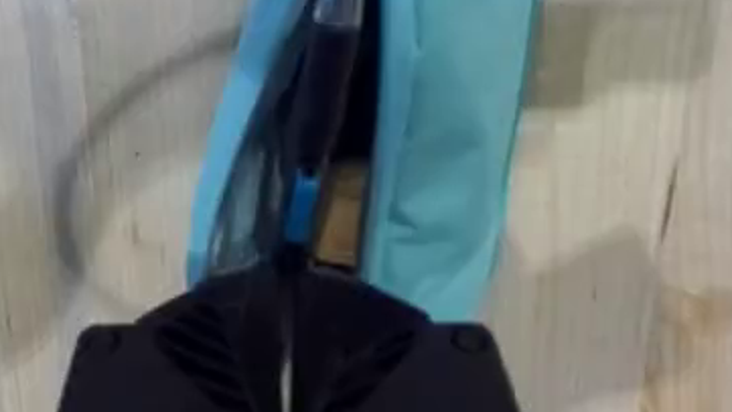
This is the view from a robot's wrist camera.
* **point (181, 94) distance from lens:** 287 millimetres
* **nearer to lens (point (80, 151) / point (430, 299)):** point (430, 299)
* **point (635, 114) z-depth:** 286 millimetres
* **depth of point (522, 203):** 297 millimetres
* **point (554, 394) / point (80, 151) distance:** 222 millimetres
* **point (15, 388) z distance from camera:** 326 millimetres
